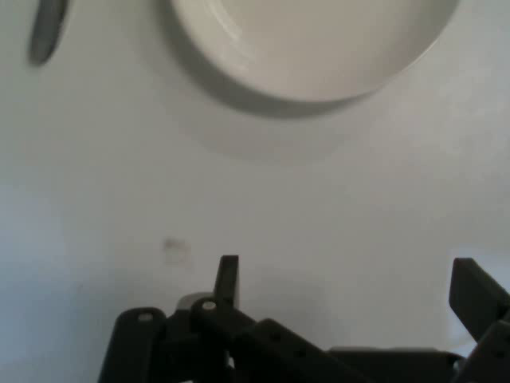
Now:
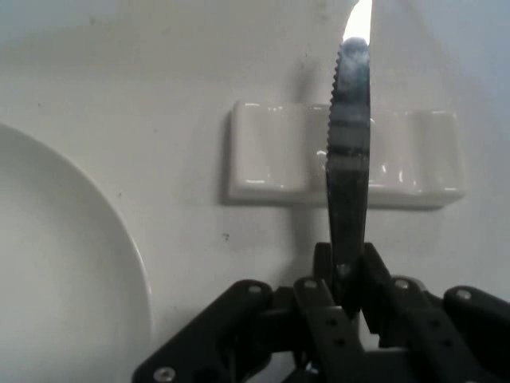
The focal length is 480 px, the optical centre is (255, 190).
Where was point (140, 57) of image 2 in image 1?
out of view
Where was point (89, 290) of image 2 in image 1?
out of view
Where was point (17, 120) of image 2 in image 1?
out of view
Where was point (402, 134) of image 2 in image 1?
out of view
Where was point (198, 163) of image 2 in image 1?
out of view
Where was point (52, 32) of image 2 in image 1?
out of view
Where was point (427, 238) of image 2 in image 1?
out of view
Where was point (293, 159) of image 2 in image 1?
out of view
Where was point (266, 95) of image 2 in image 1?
out of view
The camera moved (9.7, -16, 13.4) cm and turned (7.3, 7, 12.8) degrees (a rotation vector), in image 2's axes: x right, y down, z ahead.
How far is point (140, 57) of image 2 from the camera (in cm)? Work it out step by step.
In image 1: out of view, so can't triangulate
Depth by eye ≈ 23.4 cm
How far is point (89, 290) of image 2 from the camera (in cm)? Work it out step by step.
In image 1: out of view, so can't triangulate
Depth by eye ≈ 20.8 cm
